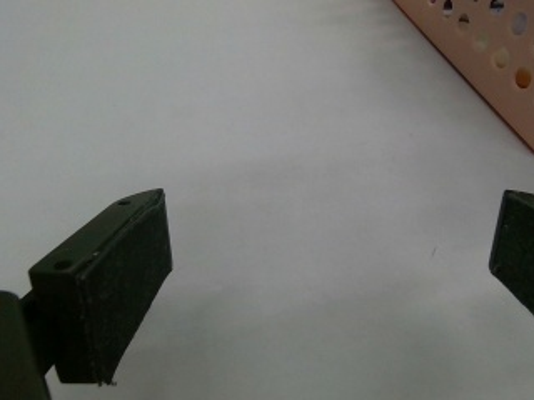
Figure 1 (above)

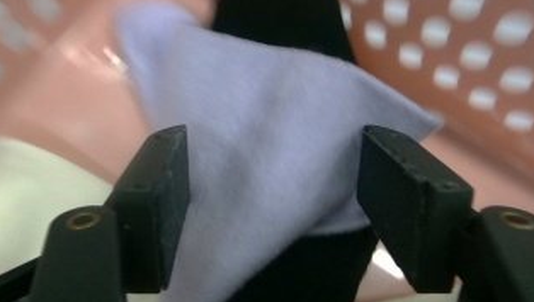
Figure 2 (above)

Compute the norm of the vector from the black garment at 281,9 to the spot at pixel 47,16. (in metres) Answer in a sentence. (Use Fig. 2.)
I get 0.084 metres.
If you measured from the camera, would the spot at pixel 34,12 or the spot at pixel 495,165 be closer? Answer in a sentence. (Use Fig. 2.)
The nearer one is the spot at pixel 34,12.
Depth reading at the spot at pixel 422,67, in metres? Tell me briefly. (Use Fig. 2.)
0.135 metres or so.
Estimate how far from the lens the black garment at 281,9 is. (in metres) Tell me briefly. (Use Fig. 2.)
Maybe 0.120 metres.
